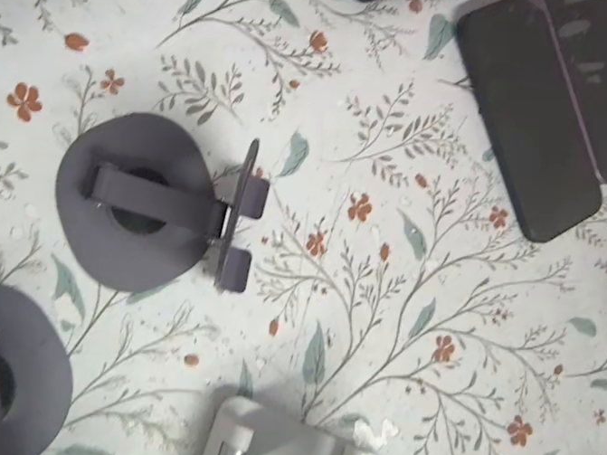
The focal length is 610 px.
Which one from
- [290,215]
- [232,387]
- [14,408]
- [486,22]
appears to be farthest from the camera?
[486,22]

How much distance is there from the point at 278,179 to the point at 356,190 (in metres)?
0.052

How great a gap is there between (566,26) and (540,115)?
2.56 inches

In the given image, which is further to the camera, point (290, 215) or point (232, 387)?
point (290, 215)

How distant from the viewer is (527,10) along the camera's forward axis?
1.430 ft

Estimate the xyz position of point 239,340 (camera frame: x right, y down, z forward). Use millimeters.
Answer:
(-38, 55, 329)

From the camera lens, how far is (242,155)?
1.090 ft

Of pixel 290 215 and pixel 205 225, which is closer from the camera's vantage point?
pixel 205 225

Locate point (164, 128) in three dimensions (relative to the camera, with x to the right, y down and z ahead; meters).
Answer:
(-0.075, -0.049, 0.307)

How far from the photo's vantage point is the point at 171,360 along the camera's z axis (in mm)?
308

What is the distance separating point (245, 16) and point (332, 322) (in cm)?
16.9

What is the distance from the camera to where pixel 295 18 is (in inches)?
13.88

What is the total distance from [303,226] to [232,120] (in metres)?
0.069

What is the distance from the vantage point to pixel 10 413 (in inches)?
10.42

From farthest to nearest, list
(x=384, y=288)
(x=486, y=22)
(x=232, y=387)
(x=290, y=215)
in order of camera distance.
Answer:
(x=486, y=22) → (x=384, y=288) → (x=290, y=215) → (x=232, y=387)

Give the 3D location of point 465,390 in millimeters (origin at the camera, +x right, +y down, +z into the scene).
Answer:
(91, 89, 407)

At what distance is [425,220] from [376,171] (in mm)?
44

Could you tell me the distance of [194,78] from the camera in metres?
0.318

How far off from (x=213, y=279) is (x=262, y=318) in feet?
0.115

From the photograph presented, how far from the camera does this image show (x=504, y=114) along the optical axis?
1.397 feet

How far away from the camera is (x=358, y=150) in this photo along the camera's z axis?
0.373 metres

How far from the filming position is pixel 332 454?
345mm

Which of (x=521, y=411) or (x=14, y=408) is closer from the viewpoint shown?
(x=14, y=408)
